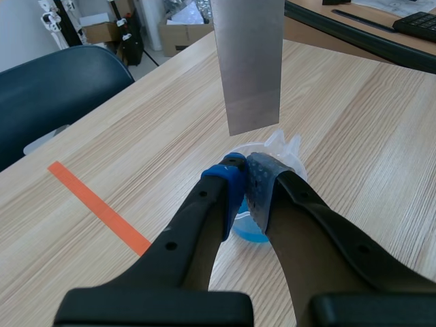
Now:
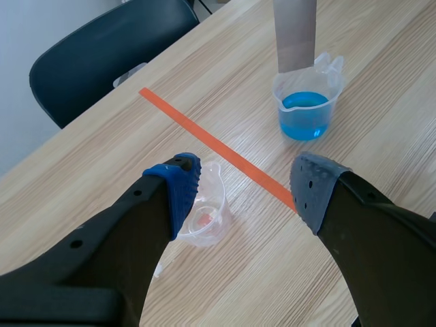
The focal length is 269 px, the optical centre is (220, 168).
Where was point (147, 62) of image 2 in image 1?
[68, 125]
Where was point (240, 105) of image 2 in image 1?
[179, 189]
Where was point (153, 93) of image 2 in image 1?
[67, 170]
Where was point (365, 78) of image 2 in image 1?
[324, 154]
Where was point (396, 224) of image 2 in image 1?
on the gripper
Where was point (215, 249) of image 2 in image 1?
out of view
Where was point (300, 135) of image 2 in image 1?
[256, 237]
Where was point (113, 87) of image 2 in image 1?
[22, 155]
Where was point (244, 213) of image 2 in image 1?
out of view
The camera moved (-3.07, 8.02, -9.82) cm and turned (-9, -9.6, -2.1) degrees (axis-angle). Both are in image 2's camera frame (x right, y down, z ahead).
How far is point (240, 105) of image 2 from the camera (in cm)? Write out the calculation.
In image 1: (179, 189)
Lens distortion: small
Without the rotation = (179, 189) rotated by (9, 9.6, 2.1) degrees = (225, 146)
Shift in y = 146 - 105 = 41 px
Pixels from centre = 146 - 168 = -22 px
Depth = (focal length * move down - pixels from centre * move ahead) / shift = (269 * 8.02 - (-22) * (-9.82)) / 41 = (2157.38 - 216.04) / 41 = 1941.34 / 41 = 47.3 cm
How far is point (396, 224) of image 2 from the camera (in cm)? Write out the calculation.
In image 1: it moves with the camera, so can't triangulate
Estimated depth ≈ 7.6 cm
